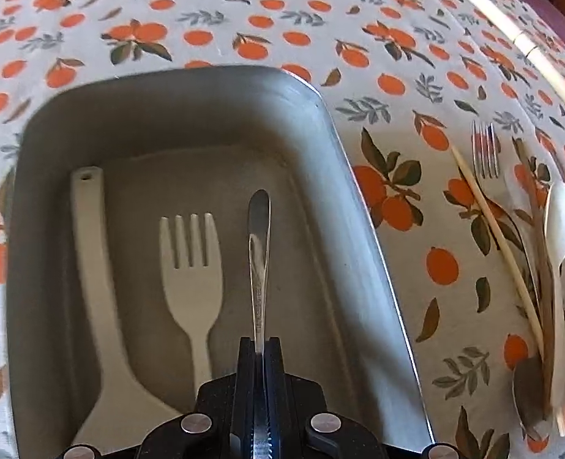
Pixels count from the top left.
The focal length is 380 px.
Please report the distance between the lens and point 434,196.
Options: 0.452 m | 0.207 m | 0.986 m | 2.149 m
0.207 m

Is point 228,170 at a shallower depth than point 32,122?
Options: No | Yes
No

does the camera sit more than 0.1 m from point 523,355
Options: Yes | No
Yes

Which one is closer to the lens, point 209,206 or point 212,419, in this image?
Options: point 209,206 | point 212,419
point 212,419

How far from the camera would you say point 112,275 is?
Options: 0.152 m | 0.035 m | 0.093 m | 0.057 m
0.152 m

